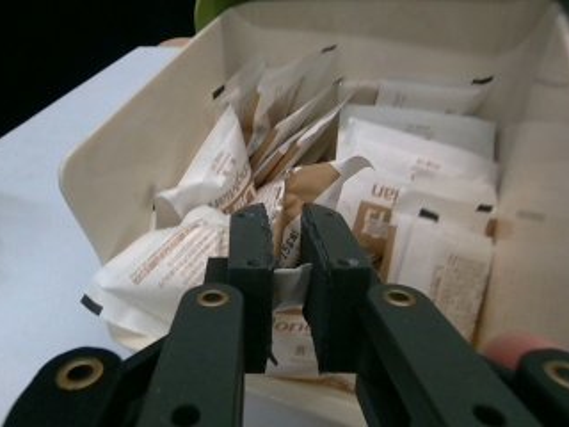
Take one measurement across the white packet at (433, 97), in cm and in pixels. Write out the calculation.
Physical size ≈ 1.2 cm
Endpoints: (433, 80), (434, 108)
Size in pixels = sqrt((434 - 433)^2 + (108 - 80)^2) = 28 px
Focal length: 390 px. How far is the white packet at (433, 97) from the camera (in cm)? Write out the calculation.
Distance from the camera = focal length * physical size / size in pixels = 390 * 1.2 / 28 = 16.7 cm
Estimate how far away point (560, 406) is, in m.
0.05
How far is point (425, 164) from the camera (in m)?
0.14
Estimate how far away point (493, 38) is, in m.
0.15
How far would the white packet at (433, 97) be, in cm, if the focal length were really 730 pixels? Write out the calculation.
Distance from the camera = focal length * physical size / size in pixels = 730 * 1.2 / 28 = 31.3 cm
